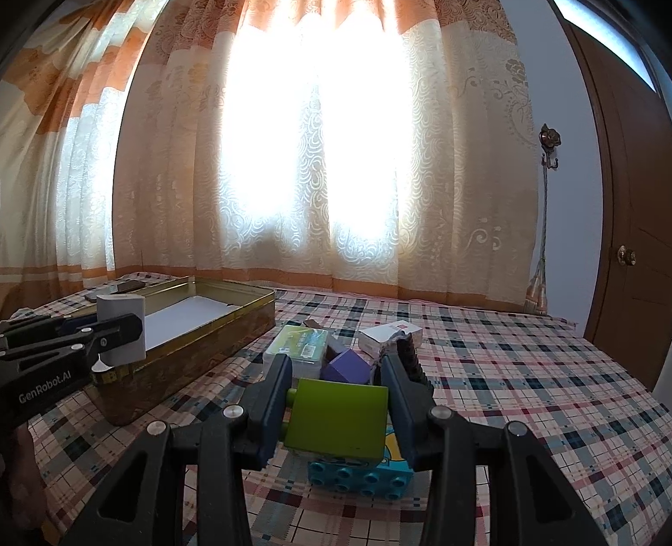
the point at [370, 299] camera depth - 53.8 centimeters
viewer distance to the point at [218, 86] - 49.9 centimeters
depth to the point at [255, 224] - 60.6 centimeters
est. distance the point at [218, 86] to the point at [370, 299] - 64.3 centimeters
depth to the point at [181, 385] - 21.0 centimeters
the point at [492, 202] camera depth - 47.5 centimeters
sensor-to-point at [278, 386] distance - 9.1 centimeters
